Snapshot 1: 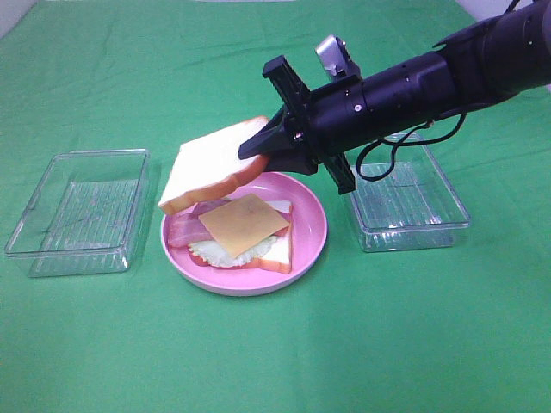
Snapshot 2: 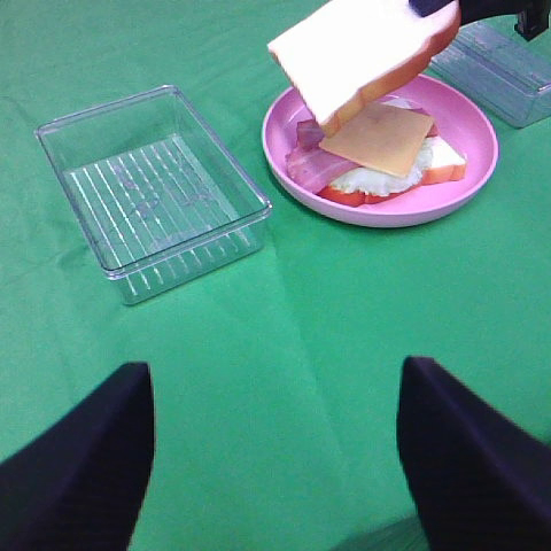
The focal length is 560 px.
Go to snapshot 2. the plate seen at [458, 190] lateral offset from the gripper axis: 6.6 inches right
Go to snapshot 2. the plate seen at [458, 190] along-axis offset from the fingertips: 15.0 inches
